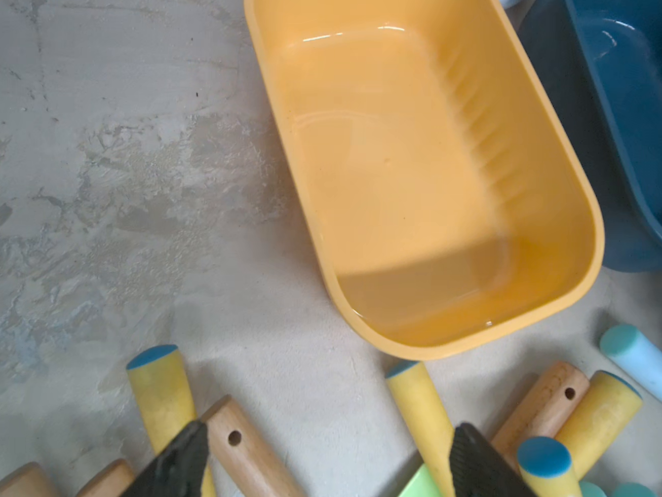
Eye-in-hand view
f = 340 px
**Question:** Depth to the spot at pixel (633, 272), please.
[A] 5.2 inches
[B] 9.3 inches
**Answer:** B

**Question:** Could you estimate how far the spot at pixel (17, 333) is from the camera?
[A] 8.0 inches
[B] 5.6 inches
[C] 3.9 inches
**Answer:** A

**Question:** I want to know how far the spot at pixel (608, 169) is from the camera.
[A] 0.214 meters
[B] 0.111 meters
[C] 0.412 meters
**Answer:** A

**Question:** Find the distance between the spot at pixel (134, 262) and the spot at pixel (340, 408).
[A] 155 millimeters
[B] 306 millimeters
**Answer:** A

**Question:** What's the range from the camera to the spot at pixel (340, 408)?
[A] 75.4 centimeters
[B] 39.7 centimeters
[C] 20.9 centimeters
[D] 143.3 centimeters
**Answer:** C

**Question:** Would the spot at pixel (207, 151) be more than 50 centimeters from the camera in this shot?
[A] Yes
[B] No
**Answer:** B

